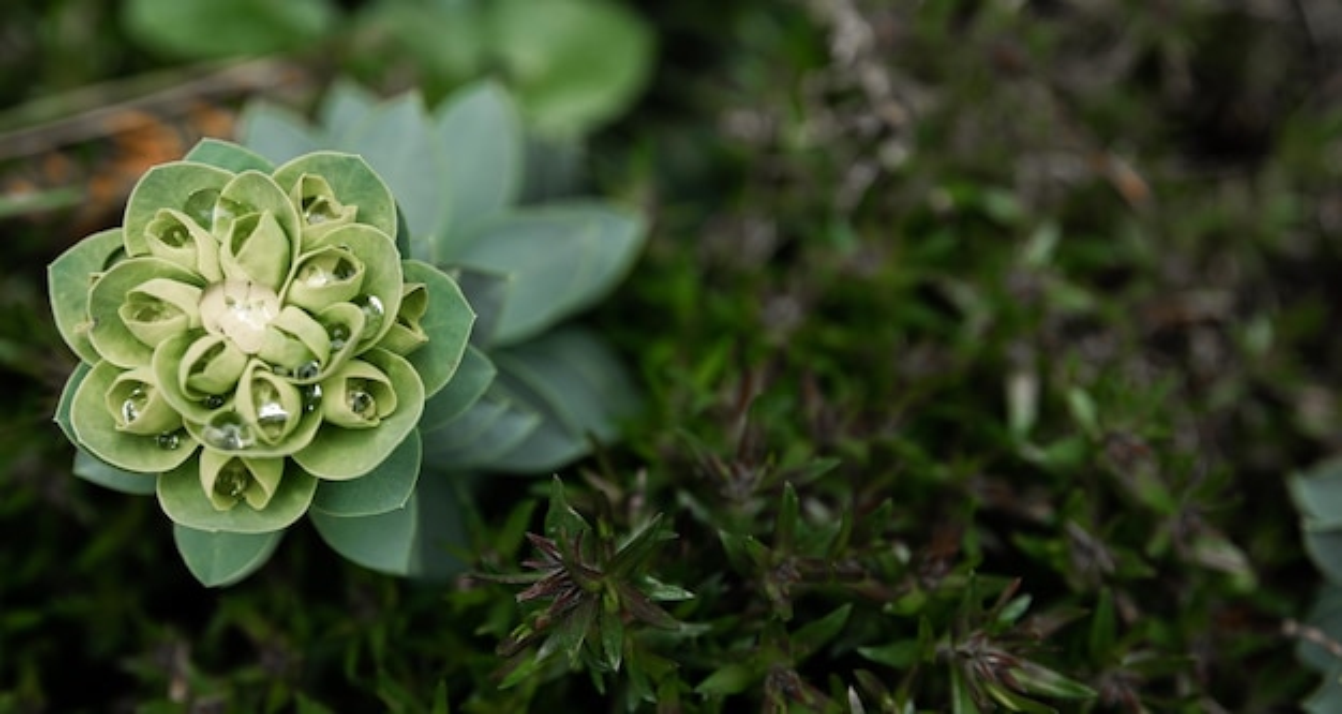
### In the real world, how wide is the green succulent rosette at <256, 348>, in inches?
2.1

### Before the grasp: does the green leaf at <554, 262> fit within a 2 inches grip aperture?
Yes

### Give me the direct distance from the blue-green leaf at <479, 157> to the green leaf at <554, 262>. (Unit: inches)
0.9

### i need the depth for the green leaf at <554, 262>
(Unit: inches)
12.3

